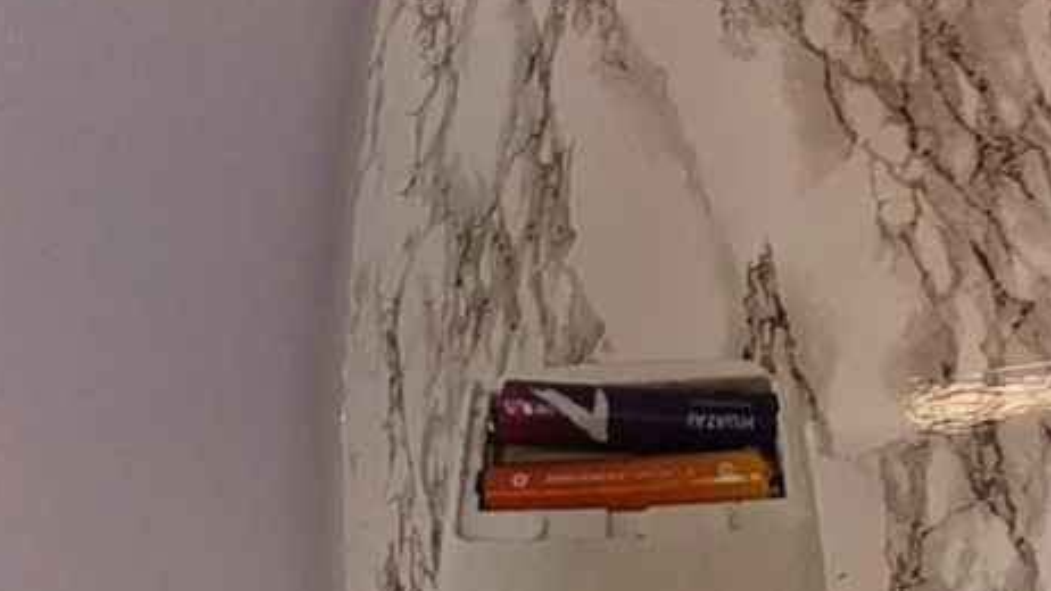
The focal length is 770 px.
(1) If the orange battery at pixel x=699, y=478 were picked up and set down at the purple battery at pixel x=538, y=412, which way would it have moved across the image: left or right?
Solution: left
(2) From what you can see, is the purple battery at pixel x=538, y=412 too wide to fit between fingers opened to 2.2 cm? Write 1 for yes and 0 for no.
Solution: 0
